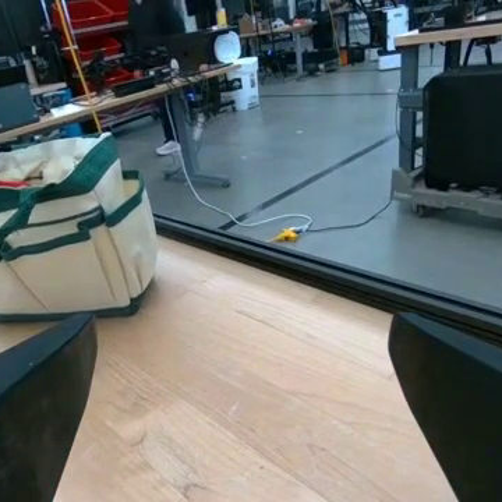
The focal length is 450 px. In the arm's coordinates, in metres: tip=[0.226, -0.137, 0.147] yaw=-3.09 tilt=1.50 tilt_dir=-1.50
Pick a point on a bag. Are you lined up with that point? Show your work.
Bag: pixel (50, 229)
Where the gripper would land if lowered straight down: below the image
Error right in the image: about -0.136 m
Error up in the image: about 0.233 m
Image right, in the arm's axes = (cos(yaw), sin(yaw)) = (cos(-3.09), sin(-3.09)) = (-0.999, -0.052)
Image up, in the arm's axes = (-sin(yaw), cos(yaw)) = (0.052, -0.999)
Move = error right * image right + error up * image up = -0.136 * (-0.999, -0.052) + 0.233 * (0.052, -0.999) = (0.148, -0.226) m
New position = tip + move = (0.226, -0.137) + (0.148, -0.226) = (0.374, -0.363) m
Length of the move = sqrt(0.148^2 + (-0.226)^2) = 0.270 m
Lined up (within 0.02 m)? 0.270 >= 0.02, so no
